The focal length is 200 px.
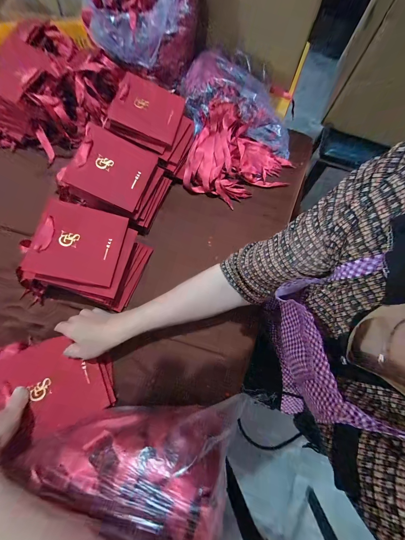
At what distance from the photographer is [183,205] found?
1.691 ft

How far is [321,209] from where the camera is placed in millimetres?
218

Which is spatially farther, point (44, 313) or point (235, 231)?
point (235, 231)

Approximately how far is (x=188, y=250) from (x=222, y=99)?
0.397m

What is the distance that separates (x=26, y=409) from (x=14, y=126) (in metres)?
0.660

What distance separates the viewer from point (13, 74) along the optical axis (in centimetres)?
45.3

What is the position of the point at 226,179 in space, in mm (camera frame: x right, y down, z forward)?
(62, -235, 519)

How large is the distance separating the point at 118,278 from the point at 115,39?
62.9 cm

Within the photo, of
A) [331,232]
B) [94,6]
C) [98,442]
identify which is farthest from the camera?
[94,6]

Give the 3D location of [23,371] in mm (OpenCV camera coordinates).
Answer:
(-309, 175, 346)

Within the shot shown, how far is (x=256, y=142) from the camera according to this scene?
20.29 inches

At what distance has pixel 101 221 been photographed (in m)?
0.382

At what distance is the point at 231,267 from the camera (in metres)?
0.316

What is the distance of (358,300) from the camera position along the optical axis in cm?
18.8

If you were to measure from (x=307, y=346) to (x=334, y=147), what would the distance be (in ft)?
2.264

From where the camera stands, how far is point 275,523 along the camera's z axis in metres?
0.690

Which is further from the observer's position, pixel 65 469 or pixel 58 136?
pixel 58 136

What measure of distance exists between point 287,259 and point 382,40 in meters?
0.596

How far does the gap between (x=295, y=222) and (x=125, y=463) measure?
34.1 centimetres

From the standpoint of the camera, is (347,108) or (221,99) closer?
(221,99)

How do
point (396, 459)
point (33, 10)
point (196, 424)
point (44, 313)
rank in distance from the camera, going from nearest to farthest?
point (396, 459), point (196, 424), point (44, 313), point (33, 10)

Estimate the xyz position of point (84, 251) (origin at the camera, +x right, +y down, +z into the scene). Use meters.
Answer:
(-0.215, -0.034, 0.365)

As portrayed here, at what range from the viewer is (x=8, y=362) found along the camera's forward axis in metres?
0.347
